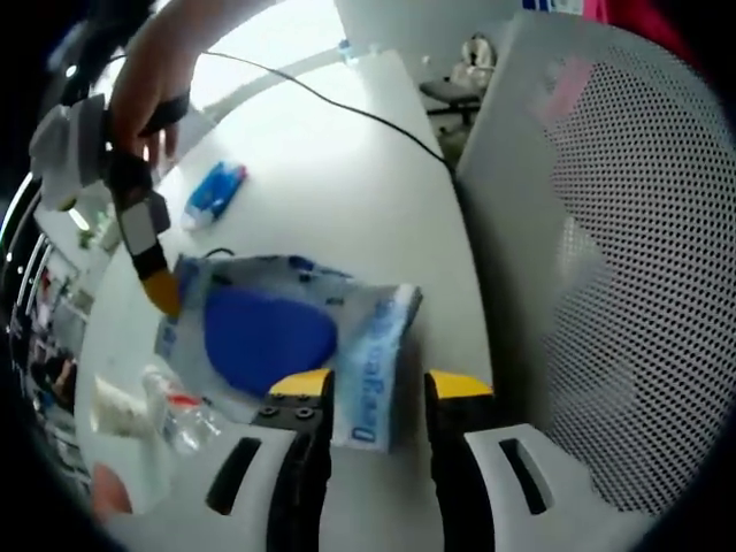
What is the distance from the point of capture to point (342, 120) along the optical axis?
1.294 feet

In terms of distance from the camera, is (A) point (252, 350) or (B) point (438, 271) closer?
(A) point (252, 350)

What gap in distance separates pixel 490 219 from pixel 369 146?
7.99 inches

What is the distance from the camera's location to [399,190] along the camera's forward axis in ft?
0.763

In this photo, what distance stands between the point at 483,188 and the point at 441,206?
4.2 centimetres

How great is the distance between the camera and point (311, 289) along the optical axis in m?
0.169

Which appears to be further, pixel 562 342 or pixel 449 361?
pixel 449 361

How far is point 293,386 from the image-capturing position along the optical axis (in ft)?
0.294

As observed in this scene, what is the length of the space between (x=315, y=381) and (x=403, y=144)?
291mm

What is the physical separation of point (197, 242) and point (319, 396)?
0.339 metres

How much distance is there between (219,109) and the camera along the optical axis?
1699 millimetres

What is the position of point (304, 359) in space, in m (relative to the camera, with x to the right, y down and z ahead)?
(-0.046, 0.055, 0.139)

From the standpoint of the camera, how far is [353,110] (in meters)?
0.413

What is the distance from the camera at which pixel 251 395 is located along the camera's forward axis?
5.18 inches

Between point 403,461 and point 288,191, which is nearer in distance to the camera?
point 403,461

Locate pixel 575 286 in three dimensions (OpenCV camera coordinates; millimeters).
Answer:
(98, 8, 91)

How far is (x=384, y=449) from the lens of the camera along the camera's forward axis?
0.100 metres
